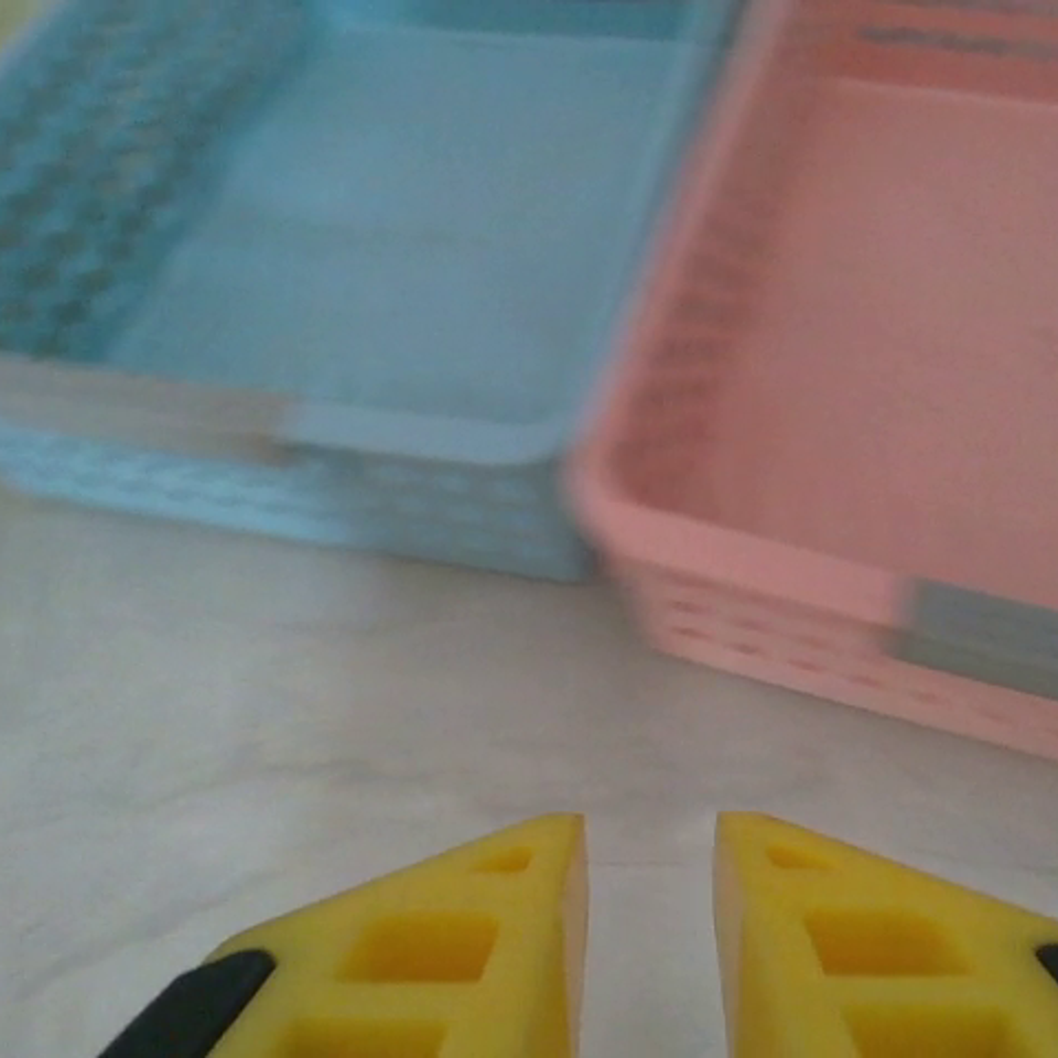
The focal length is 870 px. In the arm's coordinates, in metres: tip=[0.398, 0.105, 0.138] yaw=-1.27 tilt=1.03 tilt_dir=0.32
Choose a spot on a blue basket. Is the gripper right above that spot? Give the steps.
Blue basket: at (289, 258)
Where the gripper would land: (669, 979)
Gap right in the image ≈ -0.135 m
Gap up in the image ≈ 0.241 m
Image right, in the arm's axes = (cos(yaw), sin(yaw)) = (cos(-1.27), sin(-1.27)) = (0.296, -0.955)
Image up, in the arm's axes = (-sin(yaw), cos(yaw)) = (0.955, 0.296)
Move = gap right × image right + gap up × image up = -0.135 × (0.296, -0.955) + 0.241 × (0.955, 0.296) = (0.190, 0.200) m
Target = tip + move = (0.398, 0.105) + (0.190, 0.200) = (0.588, 0.305) m
Distance to move = √(0.190² + 0.200²) = 0.276 m
Lined up (within 0.02 m)? 0.276 ≥ 0.02, so no
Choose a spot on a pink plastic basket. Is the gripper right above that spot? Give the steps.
Pink plastic basket: at (990, 336)
Where the gripper would land: (669, 979)
Gap right in the image ≈ 0.111 m
Gap up in the image ≈ 0.185 m
Image right, in the arm's axes = (cos(yaw), sin(yaw)) = (cos(-1.27), sin(-1.27)) = (0.296, -0.955)
Image up, in the arm's axes = (-sin(yaw), cos(yaw)) = (0.955, 0.296)
Move = gap right × image right + gap up × image up = 0.111 × (0.296, -0.955) + 0.185 × (0.955, 0.296) = (0.210, -0.051) m
Target = tip + move = (0.398, 0.105) + (0.210, -0.051) = (0.608, 0.054) m
Distance to move = √(0.210² + (-0.051)²) = 0.216 m
Lined up (within 0.02 m)? 0.216 ≥ 0.02, so no
